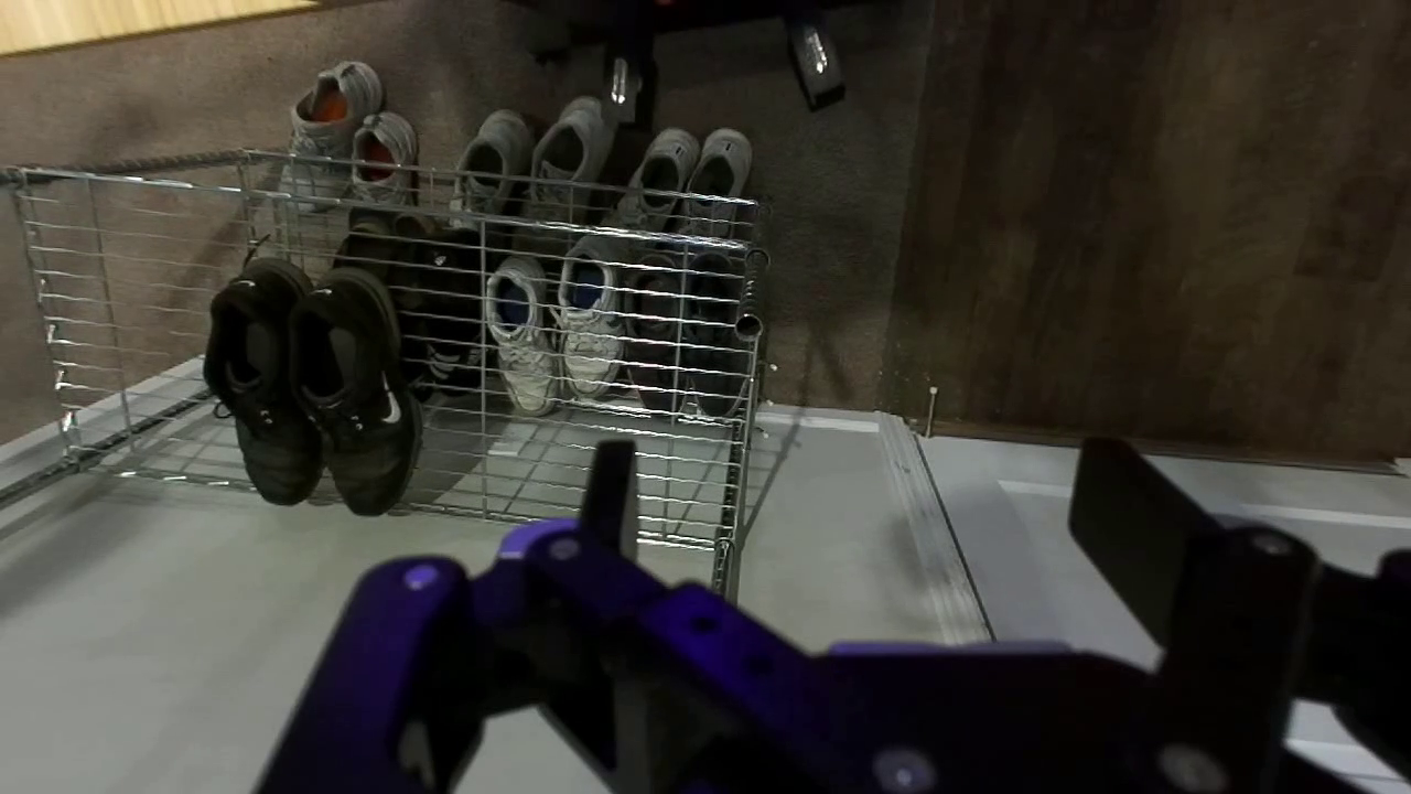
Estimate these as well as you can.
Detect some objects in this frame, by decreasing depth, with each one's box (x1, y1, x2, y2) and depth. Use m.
- white sneaker: [352, 111, 418, 205]; 1.436 m
- white sneaker: [280, 62, 384, 212]; 1.426 m
- white sneaker: [484, 256, 560, 416]; 1.410 m
- metal wire shoe rack: [0, 151, 768, 594]; 1.409 m
- white sneaker: [679, 128, 753, 237]; 1.398 m
- black sneaker: [682, 254, 750, 417]; 1.395 m
- black sneaker: [624, 254, 689, 412]; 1.390 m
- gray sneaker: [515, 96, 615, 257]; 1.389 m
- white sneaker: [604, 128, 701, 233]; 1.388 m
- white sneaker: [450, 109, 535, 227]; 1.380 m
- white sneaker: [556, 236, 629, 397]; 1.347 m
- black sneaker: [395, 214, 485, 400]; 1.328 m
- black sneaker: [203, 258, 323, 505]; 0.942 m
- black sneaker: [290, 268, 422, 516]; 0.937 m

